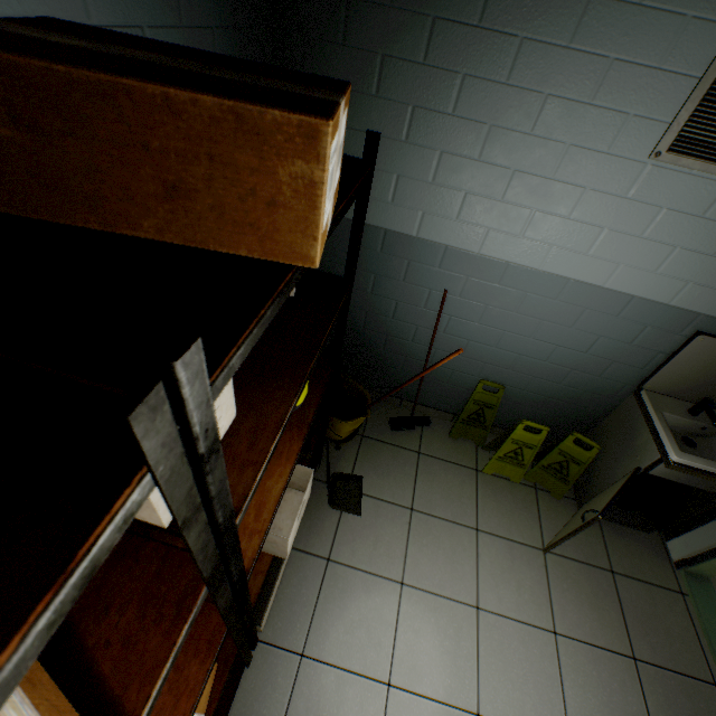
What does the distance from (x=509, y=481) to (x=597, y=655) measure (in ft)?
3.73

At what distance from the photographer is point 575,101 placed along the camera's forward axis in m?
1.67

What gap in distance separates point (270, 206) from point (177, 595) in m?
0.78

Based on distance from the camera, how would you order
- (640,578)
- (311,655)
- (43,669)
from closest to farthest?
(43,669) → (311,655) → (640,578)

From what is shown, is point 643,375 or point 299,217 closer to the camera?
point 299,217

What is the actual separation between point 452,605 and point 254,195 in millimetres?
2609

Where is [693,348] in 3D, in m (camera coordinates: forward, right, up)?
(2.31, 2.16, 0.06)

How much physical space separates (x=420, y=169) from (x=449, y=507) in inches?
92.4

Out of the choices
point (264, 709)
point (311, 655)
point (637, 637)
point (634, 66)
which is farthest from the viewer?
point (637, 637)

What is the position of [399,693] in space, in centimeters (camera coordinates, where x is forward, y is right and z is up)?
(195, 23, -182)

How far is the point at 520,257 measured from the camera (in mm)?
2211

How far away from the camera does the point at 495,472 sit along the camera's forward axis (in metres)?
3.02

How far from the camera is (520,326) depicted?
2523 mm

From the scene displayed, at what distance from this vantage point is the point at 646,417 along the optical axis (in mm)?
2453

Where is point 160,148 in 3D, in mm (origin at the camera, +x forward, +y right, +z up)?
(589, -325, 345)

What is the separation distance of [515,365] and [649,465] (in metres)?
1.03

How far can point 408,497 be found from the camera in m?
2.74

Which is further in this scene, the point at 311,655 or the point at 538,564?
the point at 538,564

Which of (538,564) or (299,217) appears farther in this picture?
(538,564)

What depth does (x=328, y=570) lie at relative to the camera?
231 cm

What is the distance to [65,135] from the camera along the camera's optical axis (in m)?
0.58

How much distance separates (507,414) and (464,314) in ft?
3.67

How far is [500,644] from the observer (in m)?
2.17
